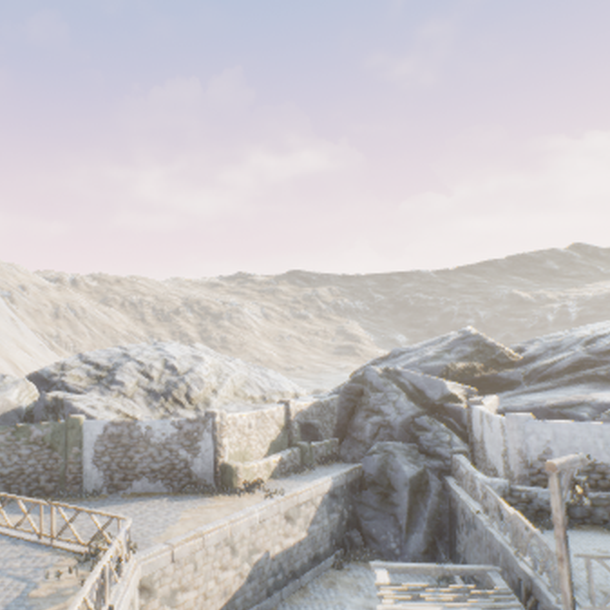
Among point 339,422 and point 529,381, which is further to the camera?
point 529,381

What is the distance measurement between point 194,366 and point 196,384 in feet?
8.14

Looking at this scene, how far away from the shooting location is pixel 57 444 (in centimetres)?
2341

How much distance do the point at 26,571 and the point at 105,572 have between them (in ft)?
13.4

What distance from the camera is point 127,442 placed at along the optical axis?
23839 mm

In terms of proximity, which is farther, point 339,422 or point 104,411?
point 339,422

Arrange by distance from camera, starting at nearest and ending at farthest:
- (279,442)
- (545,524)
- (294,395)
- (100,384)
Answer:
(545,524)
(279,442)
(100,384)
(294,395)

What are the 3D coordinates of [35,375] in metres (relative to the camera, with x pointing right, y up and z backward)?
(-15.68, -4.17, -31.63)

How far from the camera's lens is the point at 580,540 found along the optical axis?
18.0m

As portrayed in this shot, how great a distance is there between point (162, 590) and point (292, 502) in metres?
7.47

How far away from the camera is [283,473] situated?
26.9 metres

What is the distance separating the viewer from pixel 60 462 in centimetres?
2338

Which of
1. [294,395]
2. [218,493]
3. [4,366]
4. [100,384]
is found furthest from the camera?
[4,366]

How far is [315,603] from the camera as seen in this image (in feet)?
69.8

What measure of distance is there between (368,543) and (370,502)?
1734 millimetres

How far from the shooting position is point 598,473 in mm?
20057

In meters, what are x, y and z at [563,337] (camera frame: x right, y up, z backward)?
(15.24, -1.96, -38.26)

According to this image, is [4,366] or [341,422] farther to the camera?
[4,366]

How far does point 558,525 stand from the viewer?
13209mm

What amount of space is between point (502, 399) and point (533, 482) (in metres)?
13.2

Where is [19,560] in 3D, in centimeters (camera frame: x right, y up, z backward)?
(-811, -724, -1555)

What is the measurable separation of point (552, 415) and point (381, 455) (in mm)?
7922

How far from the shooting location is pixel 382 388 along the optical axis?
31.3 metres
